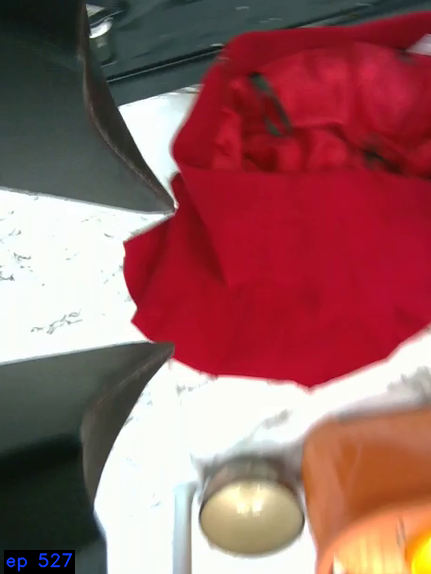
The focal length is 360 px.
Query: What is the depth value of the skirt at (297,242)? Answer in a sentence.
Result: The picture puts the skirt at (297,242) at a depth of 12.3 in.
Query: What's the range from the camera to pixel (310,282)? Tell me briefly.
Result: From the lens, pixel (310,282) is about 13.1 in away.
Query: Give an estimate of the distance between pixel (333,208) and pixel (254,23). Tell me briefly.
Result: The distance of pixel (333,208) from pixel (254,23) is about 7.5 in.
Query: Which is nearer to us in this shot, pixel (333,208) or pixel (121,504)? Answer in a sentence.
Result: Between pixel (121,504) and pixel (333,208), the nearer to the camera turns out to be pixel (333,208).
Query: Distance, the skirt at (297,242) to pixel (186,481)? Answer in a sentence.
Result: The actual distance between the skirt at (297,242) and pixel (186,481) is close to 13.4 in.
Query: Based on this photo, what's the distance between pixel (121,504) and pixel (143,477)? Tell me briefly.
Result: The Euclidean distance from pixel (121,504) to pixel (143,477) measures 2.4 in.
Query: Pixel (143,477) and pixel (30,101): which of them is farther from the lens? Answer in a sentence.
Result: Of the pair pixel (143,477) and pixel (30,101), the one farther out is pixel (143,477).
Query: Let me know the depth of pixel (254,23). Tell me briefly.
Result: Pixel (254,23) has a depth from the camera of 13.2 in.
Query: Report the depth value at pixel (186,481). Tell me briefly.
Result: Measured from the camera, pixel (186,481) is 18.1 in away.
